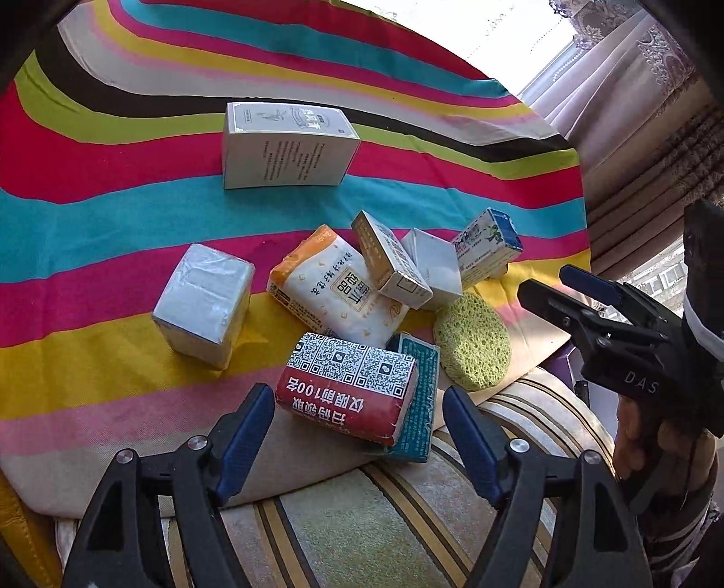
- farther from camera: pixel (x=231, y=386) or pixel (x=378, y=544)?
- Pixel (x=231, y=386).
- Figure out the depth difference between pixel (x=491, y=402) and the closer pixel (x=267, y=269)
- 35 millimetres.
- How far is pixel (x=147, y=194) from the red qr-code packet at (x=349, y=389)?
- 191 millimetres.
- Distance from pixel (x=267, y=269) to pixel (x=162, y=204)?
- 95 millimetres.
